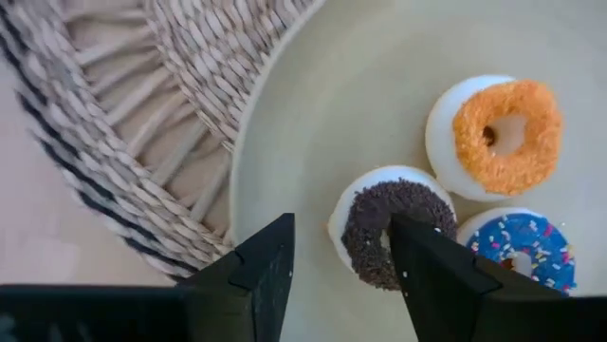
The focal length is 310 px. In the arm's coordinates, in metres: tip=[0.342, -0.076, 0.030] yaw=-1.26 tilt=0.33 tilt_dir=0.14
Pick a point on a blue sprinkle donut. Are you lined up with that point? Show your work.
Blue sprinkle donut: at (521, 249)
Going straight down, the gripper lands at: (334, 227)
Error right in the picture: about 0.073 m
Error up in the picture: about -0.010 m
Picture right, in the arm's axes = (cos(yaw), sin(yaw)) = (cos(-1.26), sin(-1.26)) = (0.306, -0.952)
Picture up, in the arm's axes = (-sin(yaw), cos(yaw)) = (0.952, 0.306)
Move = error right * picture right + error up * picture up = 0.073 * (0.306, -0.952) + (-0.010) * (0.952, 0.306) = (0.013, -0.073) m
Target = tip + move = (0.342, -0.076) + (0.013, -0.073) = (0.355, -0.149) m
Length of the move = sqrt(0.013^2 + (-0.073)^2) = 0.074 m
Lined up (within 0.02 m)? 0.074 >= 0.02, so no
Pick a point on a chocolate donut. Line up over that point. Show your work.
Chocolate donut: at (368, 228)
Going straight down, the gripper lands at: (334, 227)
Error right in the picture: about 0.010 m
Error up in the picture: about 0.002 m
Picture right, in the arm's axes = (cos(yaw), sin(yaw)) = (cos(-1.26), sin(-1.26)) = (0.306, -0.952)
Picture up, in the arm's axes = (-sin(yaw), cos(yaw)) = (0.952, 0.306)
Move = error right * picture right + error up * picture up = 0.010 * (0.306, -0.952) + 0.002 * (0.952, 0.306) = (0.005, -0.009) m
Target = tip + move = (0.342, -0.076) + (0.005, -0.009) = (0.347, -0.085) m
Length of the move = sqrt(0.005^2 + (-0.009)^2) = 0.010 m
Lined up before moving (within 0.02 m)? 0.010 < 0.02, so yes
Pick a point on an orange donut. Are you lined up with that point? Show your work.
Orange donut: at (500, 135)
Going straight down, the gripper lands at: (334, 227)
Error right in the picture: about 0.068 m
Error up in the picture: about 0.034 m
Picture right, in the arm's axes = (cos(yaw), sin(yaw)) = (cos(-1.26), sin(-1.26)) = (0.306, -0.952)
Picture up, in the arm's axes = (-sin(yaw), cos(yaw)) = (0.952, 0.306)
Move = error right * picture right + error up * picture up = 0.068 * (0.306, -0.952) + 0.034 * (0.952, 0.306) = (0.053, -0.054) m
Target = tip + move = (0.342, -0.076) + (0.053, -0.054) = (0.395, -0.130) m
Length of the move = sqrt(0.053^2 + (-0.054)^2) = 0.076 m
Lined up (within 0.02 m)? 0.076 >= 0.02, so no
